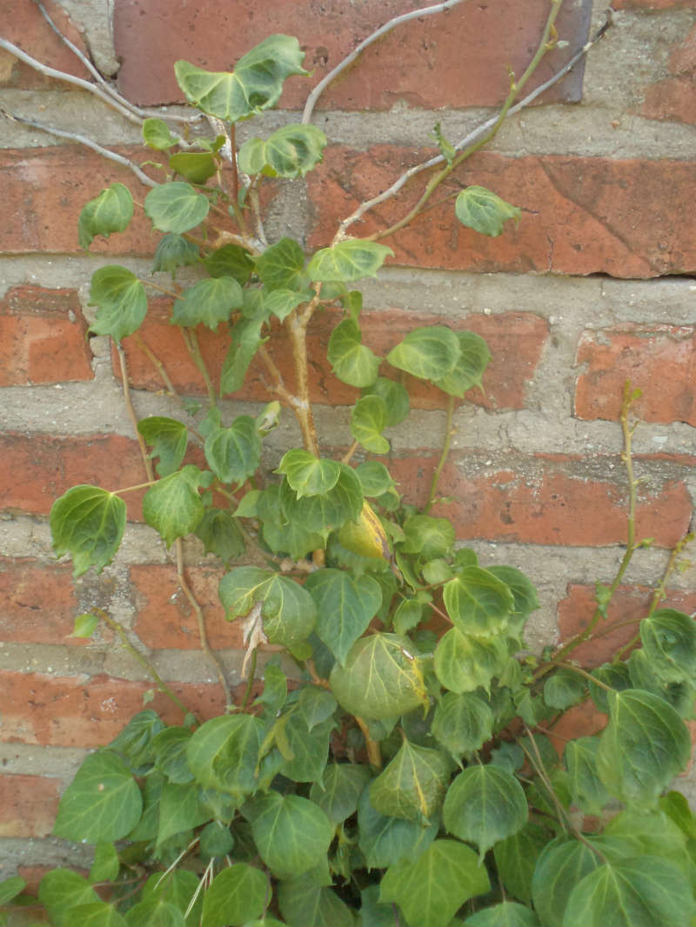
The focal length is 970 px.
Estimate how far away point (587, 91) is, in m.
0.456
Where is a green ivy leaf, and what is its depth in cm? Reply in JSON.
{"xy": [244, 80], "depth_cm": 39.5}
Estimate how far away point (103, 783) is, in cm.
51.3
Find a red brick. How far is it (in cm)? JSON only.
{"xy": [324, 389], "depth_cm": 49.5}
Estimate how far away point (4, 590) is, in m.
0.537
